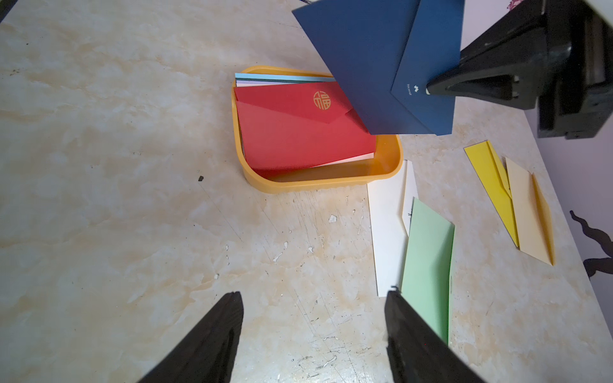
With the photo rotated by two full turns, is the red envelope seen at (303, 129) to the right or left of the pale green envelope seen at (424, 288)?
left
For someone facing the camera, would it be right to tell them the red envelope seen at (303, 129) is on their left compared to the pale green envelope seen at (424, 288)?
no
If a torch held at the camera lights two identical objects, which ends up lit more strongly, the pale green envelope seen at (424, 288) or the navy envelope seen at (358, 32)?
the navy envelope
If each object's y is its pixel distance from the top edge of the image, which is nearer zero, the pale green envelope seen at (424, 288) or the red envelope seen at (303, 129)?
the red envelope
